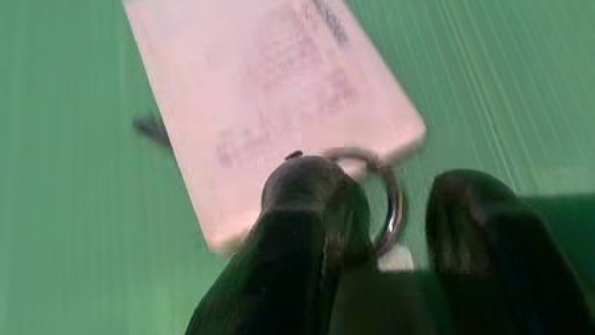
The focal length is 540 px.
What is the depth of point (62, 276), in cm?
13.6
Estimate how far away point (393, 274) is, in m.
0.109
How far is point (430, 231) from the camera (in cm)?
11.2
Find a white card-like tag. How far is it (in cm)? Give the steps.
Position in the image: (266, 70)
Edges: (166, 124), (357, 22)
Size in the image = √((357 - 166)² + (124 - 22)²) = 217 px
True size ≈ 5.2 cm
Depth = focal length × true size / size in the image = 540 × 5.2 / 217 = 12.9 cm
